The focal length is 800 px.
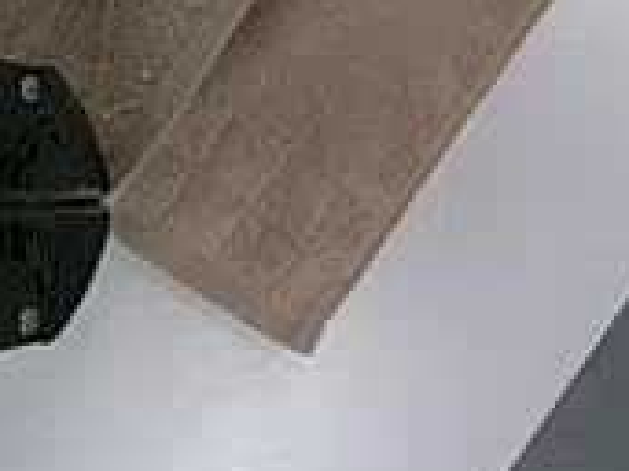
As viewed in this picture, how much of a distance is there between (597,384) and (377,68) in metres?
1.399

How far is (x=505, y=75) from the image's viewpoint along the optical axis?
364 millimetres

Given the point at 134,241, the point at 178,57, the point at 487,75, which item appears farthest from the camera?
the point at 487,75

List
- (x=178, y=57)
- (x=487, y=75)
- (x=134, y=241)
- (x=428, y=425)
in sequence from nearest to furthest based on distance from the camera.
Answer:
(x=178, y=57), (x=134, y=241), (x=487, y=75), (x=428, y=425)

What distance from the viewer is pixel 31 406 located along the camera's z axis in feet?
1.046

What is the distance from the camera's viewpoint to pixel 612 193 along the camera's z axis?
407 millimetres

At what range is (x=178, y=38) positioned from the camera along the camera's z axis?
0.923 ft

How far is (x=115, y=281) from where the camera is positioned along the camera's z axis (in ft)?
1.048

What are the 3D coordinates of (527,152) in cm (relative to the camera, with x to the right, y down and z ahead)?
(10.4, -4.0, 38.0)

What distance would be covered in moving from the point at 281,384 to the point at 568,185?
0.173 m

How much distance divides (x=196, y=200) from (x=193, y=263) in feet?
0.084

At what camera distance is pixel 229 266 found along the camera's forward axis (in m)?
0.333

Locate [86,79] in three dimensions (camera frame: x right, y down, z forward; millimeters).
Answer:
(-82, -57, 292)

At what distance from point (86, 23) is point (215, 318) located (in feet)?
0.419

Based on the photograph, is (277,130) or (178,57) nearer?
(178,57)

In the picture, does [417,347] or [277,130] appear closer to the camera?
[277,130]

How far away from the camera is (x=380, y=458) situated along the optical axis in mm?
391

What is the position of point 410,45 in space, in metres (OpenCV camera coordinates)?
(0.041, -0.082, 0.338)

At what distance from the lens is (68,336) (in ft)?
1.042

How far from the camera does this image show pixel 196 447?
1.151ft

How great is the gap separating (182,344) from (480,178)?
0.508ft

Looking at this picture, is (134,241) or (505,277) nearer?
(134,241)

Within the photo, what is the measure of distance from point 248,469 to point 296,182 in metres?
0.131
